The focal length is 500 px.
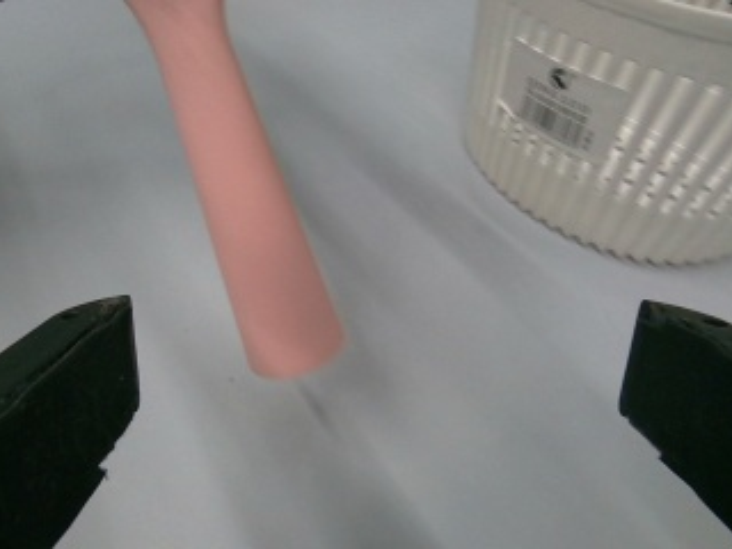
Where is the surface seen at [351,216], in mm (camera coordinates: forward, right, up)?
(235, -7, 27)

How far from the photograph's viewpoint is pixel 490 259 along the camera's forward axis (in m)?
0.22

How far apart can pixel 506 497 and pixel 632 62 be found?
0.14 meters

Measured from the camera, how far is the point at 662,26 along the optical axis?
0.477 ft

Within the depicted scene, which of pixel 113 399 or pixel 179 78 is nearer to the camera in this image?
pixel 113 399

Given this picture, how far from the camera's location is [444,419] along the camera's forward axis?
17.4cm

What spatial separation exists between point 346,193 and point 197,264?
0.259ft

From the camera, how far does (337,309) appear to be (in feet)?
0.67

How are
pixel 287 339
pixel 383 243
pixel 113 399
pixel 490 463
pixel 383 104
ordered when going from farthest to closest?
pixel 383 104
pixel 383 243
pixel 490 463
pixel 287 339
pixel 113 399

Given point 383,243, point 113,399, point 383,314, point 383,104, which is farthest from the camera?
point 383,104

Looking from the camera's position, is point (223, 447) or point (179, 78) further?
point (223, 447)

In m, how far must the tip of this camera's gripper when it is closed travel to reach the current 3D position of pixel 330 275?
0.10

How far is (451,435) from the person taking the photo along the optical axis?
171mm

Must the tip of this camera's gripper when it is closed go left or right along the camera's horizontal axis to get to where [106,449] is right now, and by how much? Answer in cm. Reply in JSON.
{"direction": "left", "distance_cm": 4.2}

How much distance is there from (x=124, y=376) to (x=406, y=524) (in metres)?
0.11

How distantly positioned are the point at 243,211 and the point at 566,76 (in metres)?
0.12

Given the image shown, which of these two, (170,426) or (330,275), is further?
(330,275)

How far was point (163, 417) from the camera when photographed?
17.4 cm

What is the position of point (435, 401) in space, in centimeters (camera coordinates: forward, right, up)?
(17.8, 2.4, -4.5)

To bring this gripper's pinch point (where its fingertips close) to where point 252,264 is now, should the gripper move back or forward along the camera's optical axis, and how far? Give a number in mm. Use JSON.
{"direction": "forward", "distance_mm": 30}

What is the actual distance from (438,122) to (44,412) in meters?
0.25

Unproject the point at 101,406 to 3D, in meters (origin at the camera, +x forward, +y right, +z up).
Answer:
(0.075, -0.042, -0.021)

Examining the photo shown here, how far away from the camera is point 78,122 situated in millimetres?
286

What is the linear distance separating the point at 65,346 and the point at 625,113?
17.4 centimetres

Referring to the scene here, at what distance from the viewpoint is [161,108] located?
29.3 cm

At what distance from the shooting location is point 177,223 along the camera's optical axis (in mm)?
233

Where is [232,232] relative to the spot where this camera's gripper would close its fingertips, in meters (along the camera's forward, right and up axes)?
(0.030, -0.039, 0.019)
